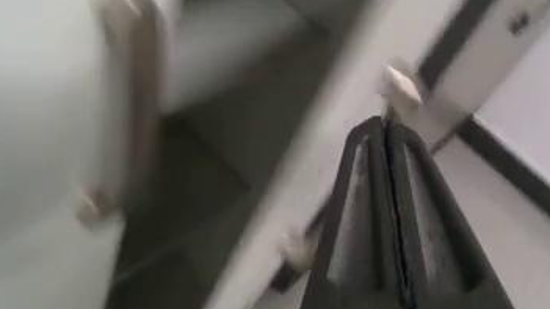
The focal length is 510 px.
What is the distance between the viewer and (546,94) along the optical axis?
119.9 cm

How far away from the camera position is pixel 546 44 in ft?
3.77

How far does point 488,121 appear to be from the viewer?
1331mm

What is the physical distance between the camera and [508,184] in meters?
1.33

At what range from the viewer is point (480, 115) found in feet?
4.38

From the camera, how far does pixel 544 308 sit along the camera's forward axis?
3.649ft

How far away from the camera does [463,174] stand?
1308 mm

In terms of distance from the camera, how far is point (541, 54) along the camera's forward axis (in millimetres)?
1169

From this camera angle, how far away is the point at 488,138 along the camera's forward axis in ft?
4.38
